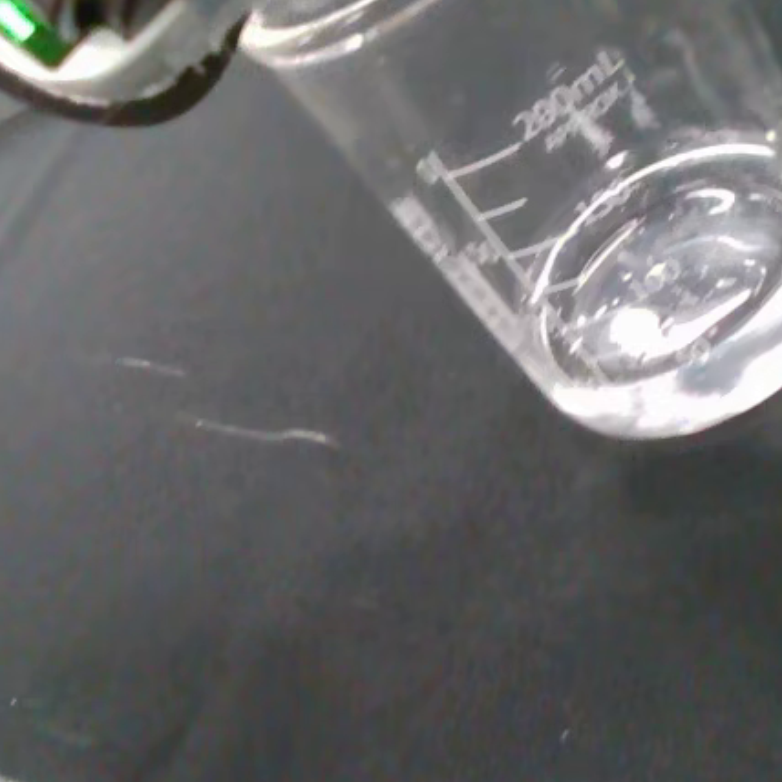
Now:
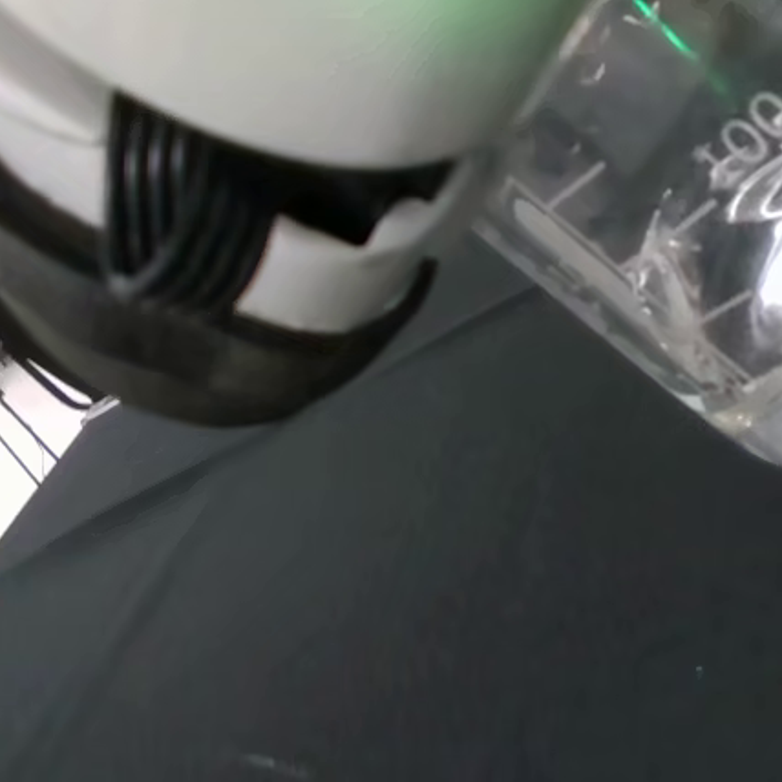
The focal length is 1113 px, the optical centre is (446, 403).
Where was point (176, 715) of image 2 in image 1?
[52, 326]
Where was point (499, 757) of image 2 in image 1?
[366, 343]
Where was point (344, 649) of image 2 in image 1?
[220, 257]
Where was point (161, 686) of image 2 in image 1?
[38, 300]
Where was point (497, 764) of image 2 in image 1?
[364, 350]
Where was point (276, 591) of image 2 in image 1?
[154, 206]
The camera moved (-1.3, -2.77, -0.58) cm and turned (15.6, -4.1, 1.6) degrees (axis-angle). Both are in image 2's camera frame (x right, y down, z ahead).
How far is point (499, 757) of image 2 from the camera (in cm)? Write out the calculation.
In image 1: (366, 343)
Lens distortion: small
With the camera's turn undone = (366, 343) rotated by (-15.6, 4.1, -1.6) degrees = (448, 651)
Parallax in y = 651 − 757 = -106 px
Pixels from centre = 651 − 403 = 248 px
Depth = (focal length × move down − pixels from centre × move ahead) / parallax = (1113 × (-2.77) − 248 × (-0.58)) / (-106) = (-3083.01 − (-143.84)) / (-106) = -2939.17 / (-106) = 27.7 cm
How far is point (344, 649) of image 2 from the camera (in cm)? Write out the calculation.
In image 1: (220, 257)
Lens distortion: small
With the camera's turn undone = (220, 257) rotated by (-15.6, 4.1, -1.6) degrees = (302, 567)
Parallax in y = 567 − 649 = -82 px
Pixels from centre = 567 − 403 = 164 px
Depth = (focal length × move down − pixels from centre × move ahead) / parallax = (1113 × (-2.77) − 164 × (-0.58)) / (-82) = (-3083.01 − (-95.12)) / (-82) = -2987.89 / (-82) = 36.4 cm
